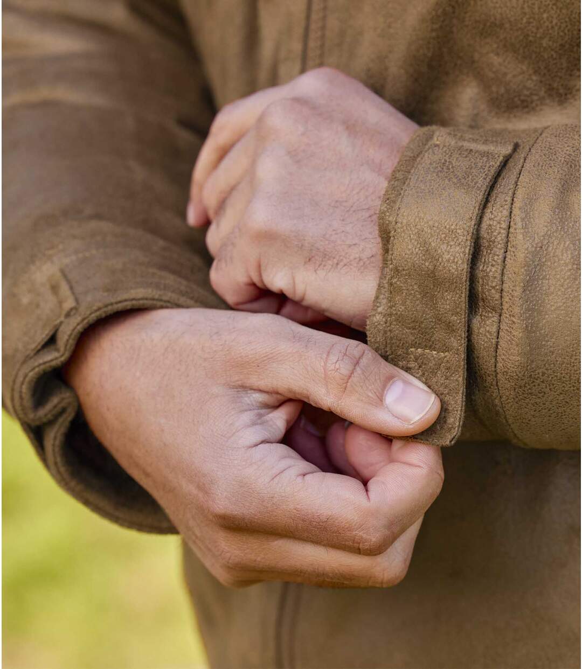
(1) The suede sleeve at (485,281) is how far from the jacket cuff at (434,261), in m? Digits only.
Solution: 0.020
(2) Range to the jacket cuff at (434,261), in m? Digits only.
Solution: 0.415
(3) I want to know how far the suede sleeve at (485,281) is from the camera. Report lengths in m. Digits only.
Solution: 0.413
